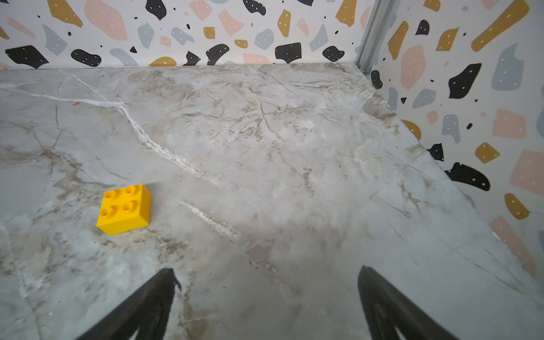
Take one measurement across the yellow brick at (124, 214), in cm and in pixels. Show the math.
True size: about 3.5 cm
Edges: (119, 189), (128, 230)
Size in the image = sqrt((128 - 119)^2 + (230 - 189)^2) = 42 px
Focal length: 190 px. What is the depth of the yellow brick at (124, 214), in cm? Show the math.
Depth = focal length * true size / size in the image = 190 * 3.5 / 42 = 15.8 cm
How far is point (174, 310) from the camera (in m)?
0.137
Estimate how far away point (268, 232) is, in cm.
17.4
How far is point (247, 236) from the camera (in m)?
0.171
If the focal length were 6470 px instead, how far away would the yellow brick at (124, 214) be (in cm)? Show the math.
Depth = focal length * true size / size in the image = 6470 * 3.5 / 42 = 539.2 cm
